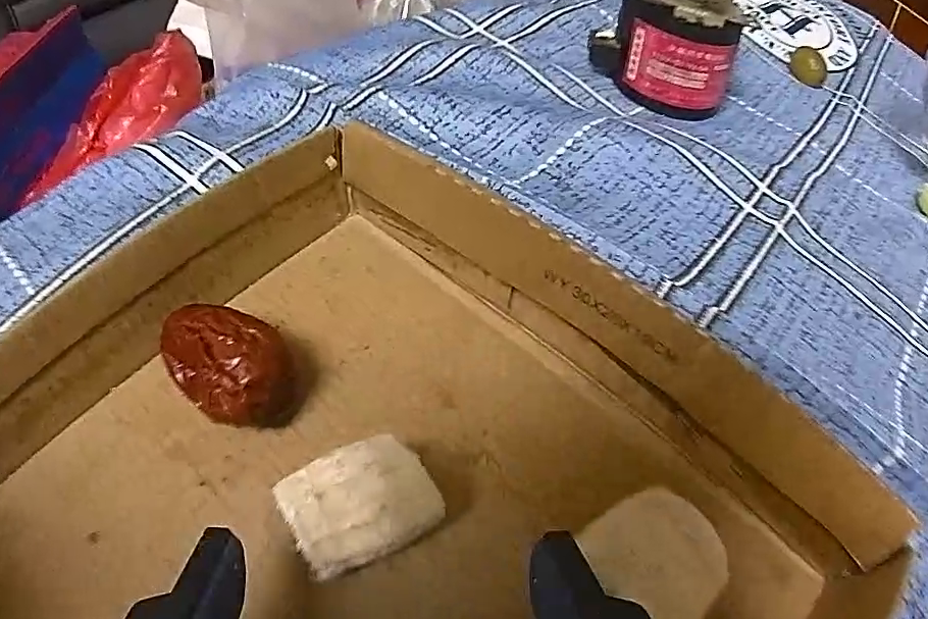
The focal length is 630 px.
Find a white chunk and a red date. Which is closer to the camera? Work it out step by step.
White chunk: at (359, 506), depth: about 12.8 cm
Red date: at (226, 378), depth: about 15.0 cm
Comparison: 12.8 < 15.0
Closer to the camera: white chunk
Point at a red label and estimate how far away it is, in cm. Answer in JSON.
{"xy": [680, 57], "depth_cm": 22.1}
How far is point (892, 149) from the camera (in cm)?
23.9
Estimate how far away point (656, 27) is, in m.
0.217
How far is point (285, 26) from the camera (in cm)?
54.8
